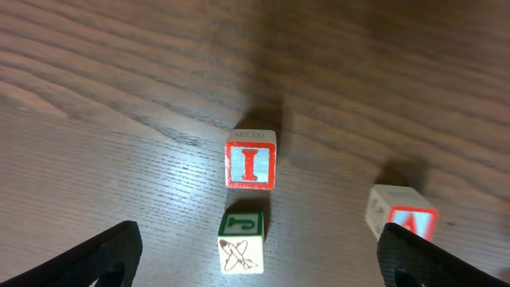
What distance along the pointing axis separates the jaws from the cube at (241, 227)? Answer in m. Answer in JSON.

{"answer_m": 0.063}

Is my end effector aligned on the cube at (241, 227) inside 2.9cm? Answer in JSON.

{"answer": false}

